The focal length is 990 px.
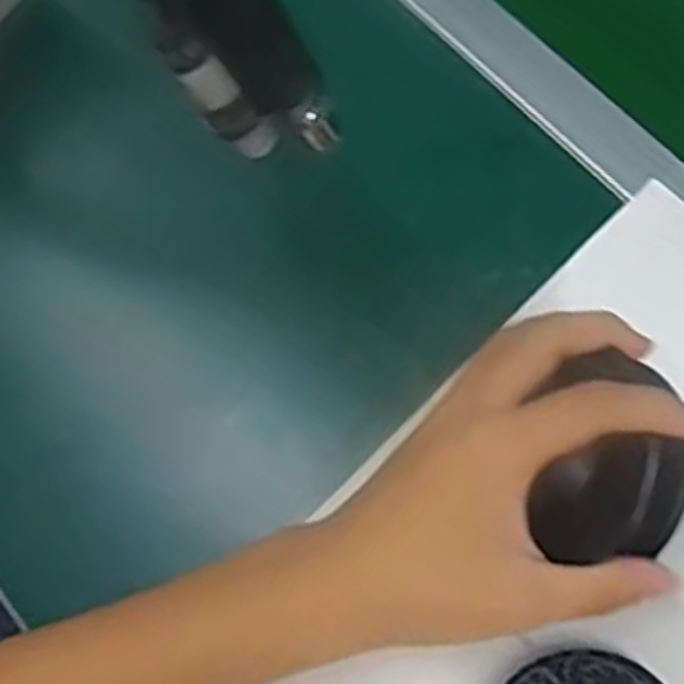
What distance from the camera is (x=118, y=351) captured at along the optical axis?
0.529m

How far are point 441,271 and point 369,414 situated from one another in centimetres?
8.2

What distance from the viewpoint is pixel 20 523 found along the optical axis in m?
0.503

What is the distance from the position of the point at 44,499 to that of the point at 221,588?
0.487ft

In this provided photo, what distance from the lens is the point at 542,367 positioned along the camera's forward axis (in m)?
0.381

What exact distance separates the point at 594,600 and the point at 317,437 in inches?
7.15

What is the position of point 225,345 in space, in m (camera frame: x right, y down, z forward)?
(-0.057, 0.000, 0.523)

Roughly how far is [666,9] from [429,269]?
0.523m

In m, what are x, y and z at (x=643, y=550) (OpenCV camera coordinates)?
(0.117, 0.080, 0.381)

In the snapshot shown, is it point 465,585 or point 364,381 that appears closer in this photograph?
point 465,585

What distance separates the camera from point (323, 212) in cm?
53.3

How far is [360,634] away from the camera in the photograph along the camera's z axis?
37.5cm

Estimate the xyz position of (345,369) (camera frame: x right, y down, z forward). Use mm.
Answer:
(3, 13, 515)

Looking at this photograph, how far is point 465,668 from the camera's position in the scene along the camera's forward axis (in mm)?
452

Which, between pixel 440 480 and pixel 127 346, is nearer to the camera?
pixel 440 480

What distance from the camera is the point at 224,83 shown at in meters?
0.383

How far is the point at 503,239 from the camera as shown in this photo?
0.516 meters

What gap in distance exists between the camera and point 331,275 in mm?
525

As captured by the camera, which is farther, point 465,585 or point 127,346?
point 127,346

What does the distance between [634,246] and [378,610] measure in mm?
244

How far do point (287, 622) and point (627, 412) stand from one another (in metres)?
0.144
